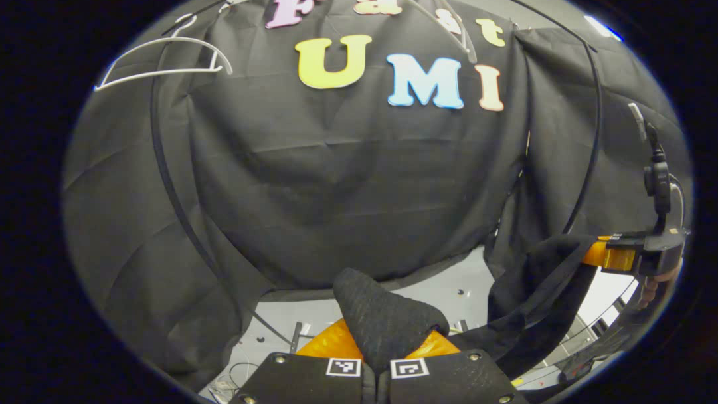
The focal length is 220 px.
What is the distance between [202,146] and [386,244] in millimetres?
1088

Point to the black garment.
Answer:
(383, 314)

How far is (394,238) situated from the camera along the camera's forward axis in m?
1.112

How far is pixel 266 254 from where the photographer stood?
1.052 metres

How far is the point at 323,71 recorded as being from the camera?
69.3cm

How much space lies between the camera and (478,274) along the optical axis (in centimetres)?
131.3

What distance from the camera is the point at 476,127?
864 mm

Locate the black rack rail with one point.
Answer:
(171,178)

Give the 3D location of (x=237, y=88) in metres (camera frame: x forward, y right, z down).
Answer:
(0.658, -0.525, -0.537)

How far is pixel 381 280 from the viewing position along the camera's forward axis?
4.313 feet

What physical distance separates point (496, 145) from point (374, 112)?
696 mm

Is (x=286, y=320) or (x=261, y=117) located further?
(x=286, y=320)

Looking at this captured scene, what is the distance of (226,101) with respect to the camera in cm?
67.1

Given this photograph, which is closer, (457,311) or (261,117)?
(261,117)

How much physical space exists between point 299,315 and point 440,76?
1745 mm

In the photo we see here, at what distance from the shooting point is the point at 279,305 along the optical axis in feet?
4.068

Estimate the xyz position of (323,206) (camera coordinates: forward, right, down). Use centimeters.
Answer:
(94.6, -16.3, 2.2)

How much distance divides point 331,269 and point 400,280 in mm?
507
